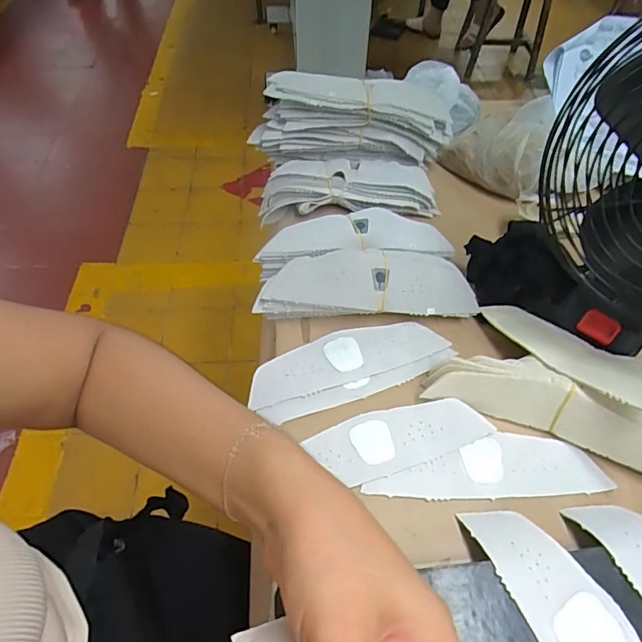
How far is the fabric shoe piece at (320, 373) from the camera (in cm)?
44.7
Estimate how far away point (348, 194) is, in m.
0.552
